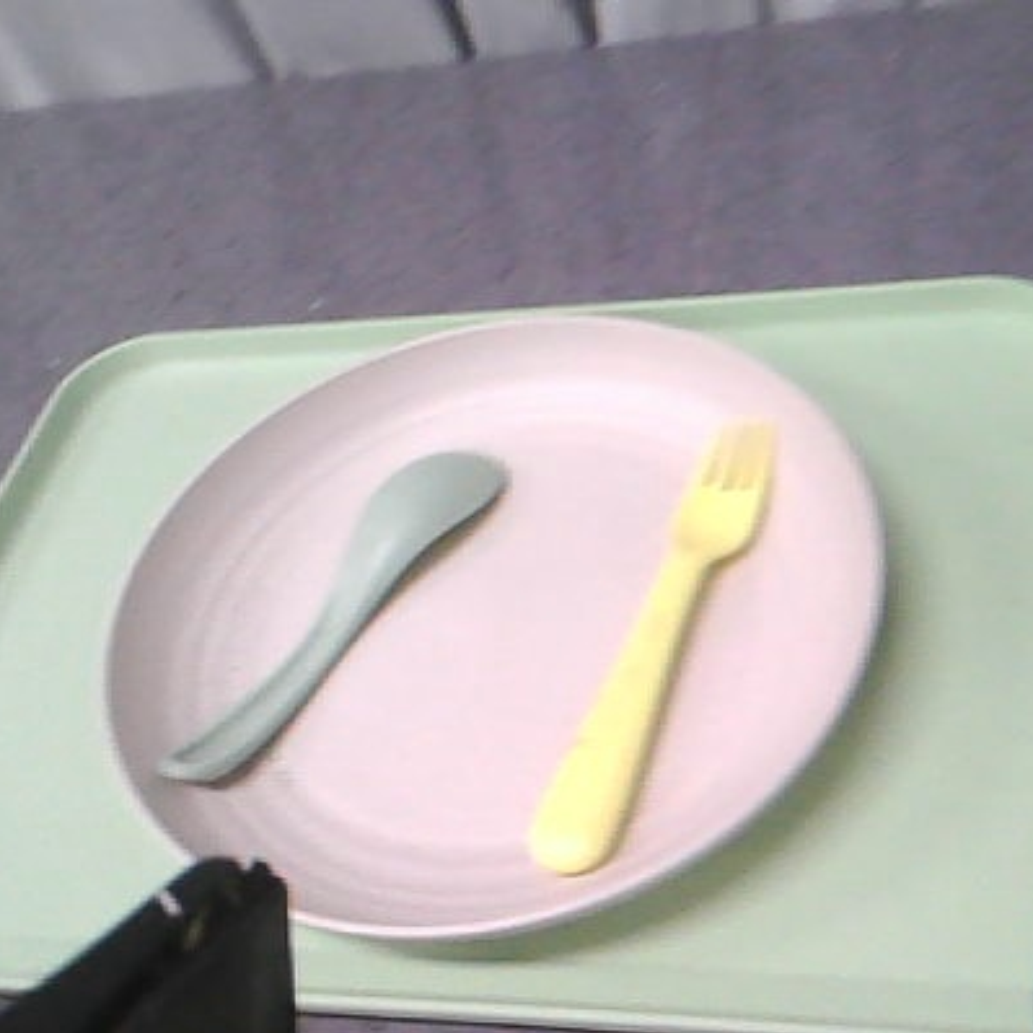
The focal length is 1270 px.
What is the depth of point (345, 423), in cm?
43.6
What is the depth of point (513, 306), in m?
0.50
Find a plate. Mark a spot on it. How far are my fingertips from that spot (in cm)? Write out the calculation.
Where the fingertips would meet: pixel (663, 941), depth ≈ 11.7 cm
Plate: pixel (389, 803), depth ≈ 35.2 cm
Forward = object depth − fingertip depth = 35.2 − 11.7 = 23.5 cm
Right of the fingertips ≈ -7.0 cm
Down from the fingertips ≈ 2.7 cm
Distance = √(forward² + right² + down²) = √(23.5² + (-7.0)² + 2.7²) = 24.7 cm
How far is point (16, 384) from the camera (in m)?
0.53
